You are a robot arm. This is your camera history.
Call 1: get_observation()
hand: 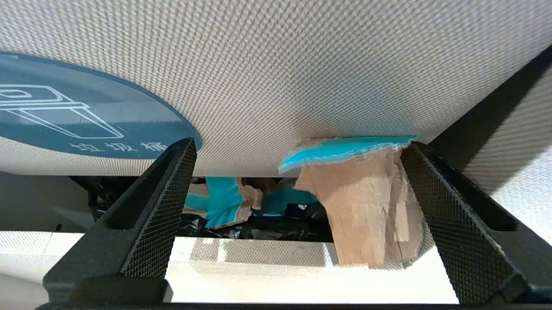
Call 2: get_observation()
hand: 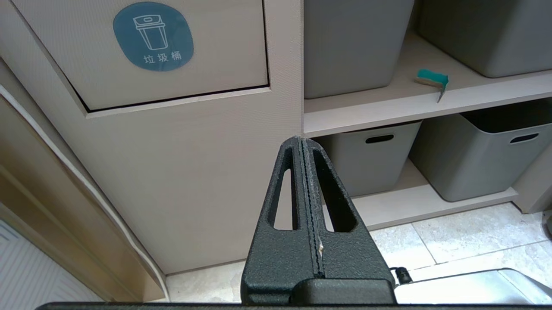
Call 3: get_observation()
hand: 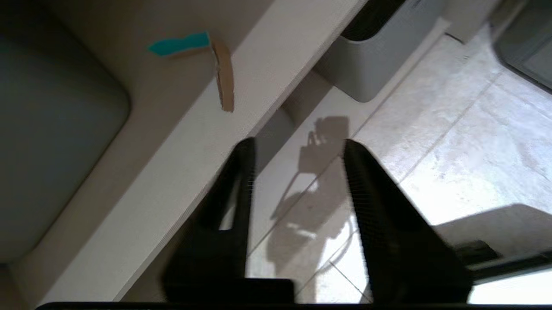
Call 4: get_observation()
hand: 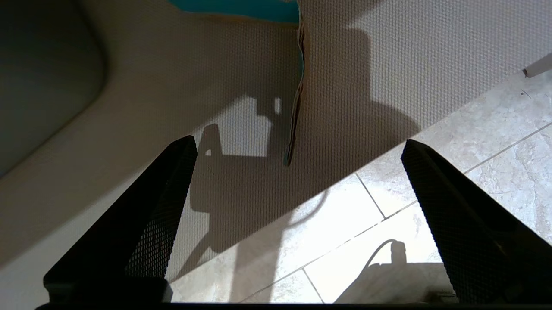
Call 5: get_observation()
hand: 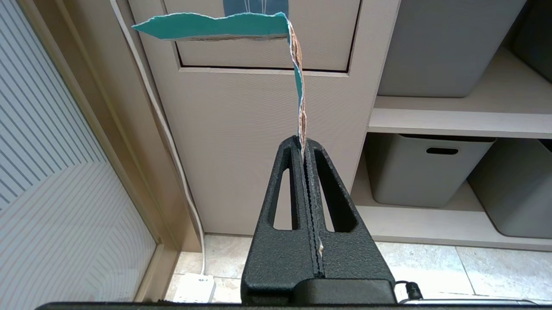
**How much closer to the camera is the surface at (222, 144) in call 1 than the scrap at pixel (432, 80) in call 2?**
51.0 centimetres

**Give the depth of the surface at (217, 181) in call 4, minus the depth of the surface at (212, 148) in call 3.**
-10.5 centimetres

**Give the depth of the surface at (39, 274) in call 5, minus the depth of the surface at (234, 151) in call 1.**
26.5 centimetres

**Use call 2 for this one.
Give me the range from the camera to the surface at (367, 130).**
72.3 centimetres

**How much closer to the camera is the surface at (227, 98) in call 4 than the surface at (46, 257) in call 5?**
25.5 centimetres

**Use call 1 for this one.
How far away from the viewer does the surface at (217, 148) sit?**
14.4 centimetres

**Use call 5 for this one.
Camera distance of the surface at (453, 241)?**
83.2 centimetres

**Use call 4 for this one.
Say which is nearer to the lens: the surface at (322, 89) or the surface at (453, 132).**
the surface at (322, 89)

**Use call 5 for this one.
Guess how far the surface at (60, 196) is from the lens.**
43.6 centimetres

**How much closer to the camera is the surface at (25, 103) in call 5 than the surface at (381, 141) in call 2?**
39.1 centimetres

